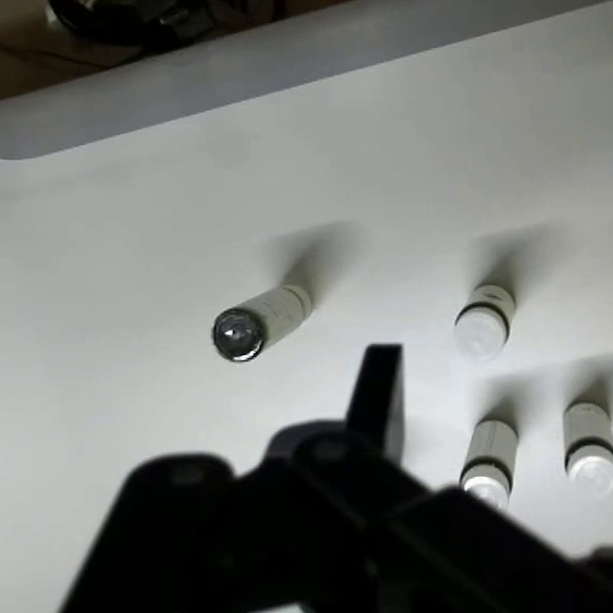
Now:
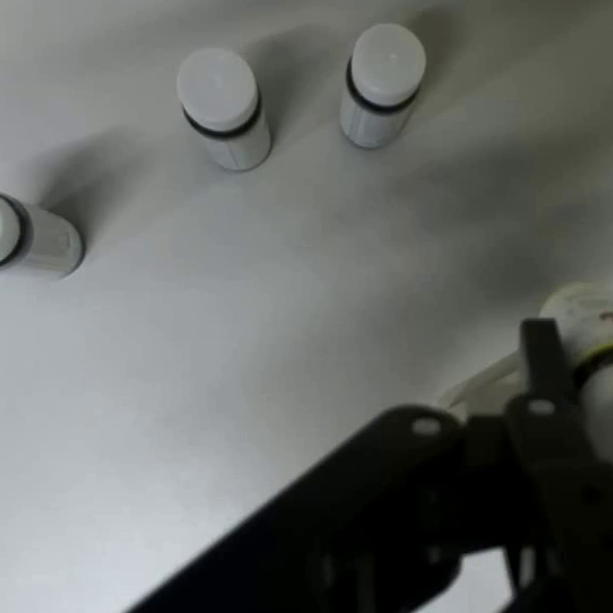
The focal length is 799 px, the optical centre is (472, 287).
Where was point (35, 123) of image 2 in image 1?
hidden
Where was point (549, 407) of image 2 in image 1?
on the gripper
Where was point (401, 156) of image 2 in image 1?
hidden
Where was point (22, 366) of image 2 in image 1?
hidden
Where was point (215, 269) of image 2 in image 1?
hidden
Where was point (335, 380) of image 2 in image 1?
hidden
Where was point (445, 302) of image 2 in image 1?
out of view
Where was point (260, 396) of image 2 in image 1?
hidden
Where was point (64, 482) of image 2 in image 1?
out of view
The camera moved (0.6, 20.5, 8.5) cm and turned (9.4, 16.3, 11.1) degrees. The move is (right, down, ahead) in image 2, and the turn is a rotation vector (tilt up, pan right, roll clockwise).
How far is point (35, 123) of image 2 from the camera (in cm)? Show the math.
Match in image 1: hidden, so can't triangulate
Estimated depth ≈ 28.6 cm
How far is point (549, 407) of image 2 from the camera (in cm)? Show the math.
Match in image 1: it moves with the camera, so can't triangulate
Estimated depth ≈ 12.8 cm
